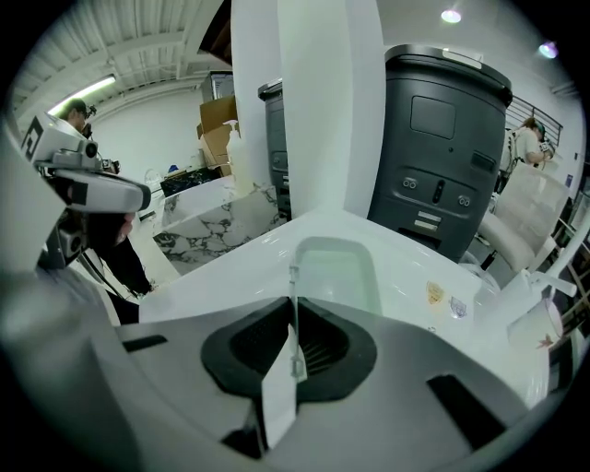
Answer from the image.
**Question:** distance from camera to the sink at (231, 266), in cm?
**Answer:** Around 23 centimetres.

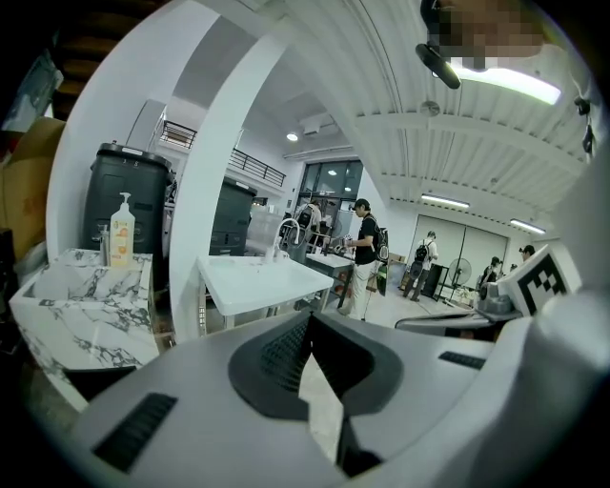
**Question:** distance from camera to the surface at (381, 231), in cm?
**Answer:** Around 167 centimetres.

